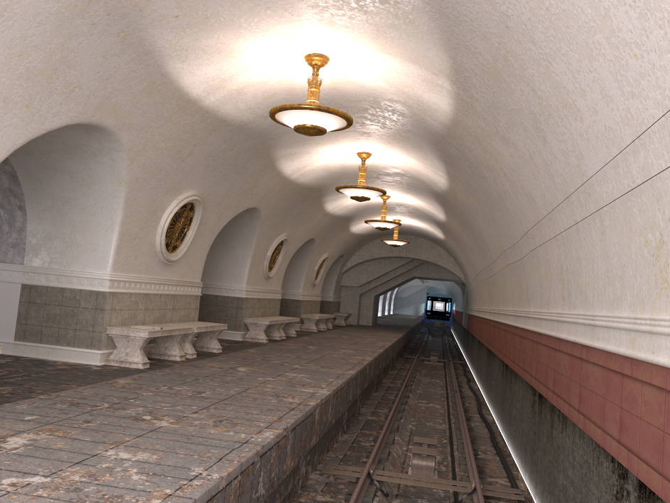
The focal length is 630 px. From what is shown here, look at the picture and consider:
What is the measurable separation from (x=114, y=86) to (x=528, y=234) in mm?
5134

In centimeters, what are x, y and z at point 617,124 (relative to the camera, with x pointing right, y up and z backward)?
(166, 75, -369)

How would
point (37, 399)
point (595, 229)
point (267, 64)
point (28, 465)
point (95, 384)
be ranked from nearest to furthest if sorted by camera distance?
1. point (28, 465)
2. point (595, 229)
3. point (37, 399)
4. point (95, 384)
5. point (267, 64)

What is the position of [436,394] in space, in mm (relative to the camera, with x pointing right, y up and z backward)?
(2695, -3770, -16648)

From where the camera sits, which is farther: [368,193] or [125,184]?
[368,193]

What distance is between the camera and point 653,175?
3365 millimetres

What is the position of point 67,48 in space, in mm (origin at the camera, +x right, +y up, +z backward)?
(-2461, 1865, -5750)

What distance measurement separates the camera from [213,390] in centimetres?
713

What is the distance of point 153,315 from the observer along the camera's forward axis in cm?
981

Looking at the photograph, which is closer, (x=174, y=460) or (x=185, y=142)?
(x=174, y=460)

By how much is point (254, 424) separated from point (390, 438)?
4.82 meters

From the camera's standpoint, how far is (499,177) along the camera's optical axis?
8.06 metres

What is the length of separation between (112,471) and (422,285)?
59754mm

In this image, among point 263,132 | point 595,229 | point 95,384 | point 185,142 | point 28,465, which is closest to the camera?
point 28,465

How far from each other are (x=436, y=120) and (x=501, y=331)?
5.17 meters

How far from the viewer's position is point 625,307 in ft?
13.4

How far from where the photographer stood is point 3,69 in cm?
540

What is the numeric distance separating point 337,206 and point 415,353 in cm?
1292

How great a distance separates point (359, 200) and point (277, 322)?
14.4 ft

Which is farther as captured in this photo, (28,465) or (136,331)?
(136,331)

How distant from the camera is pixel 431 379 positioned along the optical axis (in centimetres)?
1988

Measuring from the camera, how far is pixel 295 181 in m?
13.2

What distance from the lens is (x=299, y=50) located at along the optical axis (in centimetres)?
732
